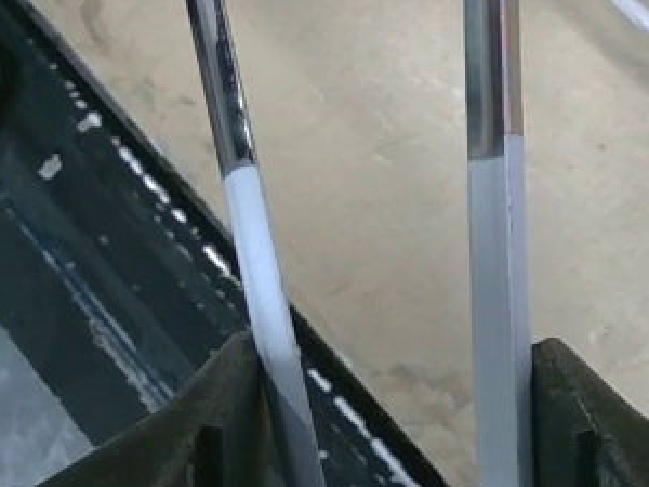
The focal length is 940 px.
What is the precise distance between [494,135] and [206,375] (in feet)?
0.181

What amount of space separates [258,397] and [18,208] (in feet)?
0.949

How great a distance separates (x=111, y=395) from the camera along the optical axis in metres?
0.371

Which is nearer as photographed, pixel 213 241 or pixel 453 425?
pixel 453 425

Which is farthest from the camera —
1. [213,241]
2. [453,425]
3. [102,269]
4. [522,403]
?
[102,269]

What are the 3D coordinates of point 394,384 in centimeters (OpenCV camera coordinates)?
(2.3, 4.6, 30.2)

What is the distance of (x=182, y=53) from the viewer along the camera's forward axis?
32.8 centimetres

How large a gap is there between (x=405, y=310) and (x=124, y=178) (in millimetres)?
122

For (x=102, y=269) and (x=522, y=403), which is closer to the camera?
(x=522, y=403)

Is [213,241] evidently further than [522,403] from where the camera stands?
Yes

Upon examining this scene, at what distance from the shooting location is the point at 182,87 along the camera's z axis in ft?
1.087

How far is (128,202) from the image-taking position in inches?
13.89

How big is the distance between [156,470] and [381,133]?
0.206 m

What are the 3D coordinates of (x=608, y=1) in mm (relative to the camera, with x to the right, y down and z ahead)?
(74, -63, 238)

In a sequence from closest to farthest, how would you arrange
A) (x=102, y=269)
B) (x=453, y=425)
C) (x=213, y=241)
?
(x=453, y=425) → (x=213, y=241) → (x=102, y=269)

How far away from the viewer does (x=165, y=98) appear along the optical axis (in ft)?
1.106

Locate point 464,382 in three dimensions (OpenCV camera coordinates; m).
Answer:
(0.044, 0.043, 0.286)

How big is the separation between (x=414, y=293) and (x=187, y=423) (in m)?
0.191

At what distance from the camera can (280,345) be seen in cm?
13.6

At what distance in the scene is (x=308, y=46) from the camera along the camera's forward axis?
29.6cm

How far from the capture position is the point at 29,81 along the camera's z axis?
14.58 inches

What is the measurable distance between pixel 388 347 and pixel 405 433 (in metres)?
0.029

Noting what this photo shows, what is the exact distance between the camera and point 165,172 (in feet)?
1.134
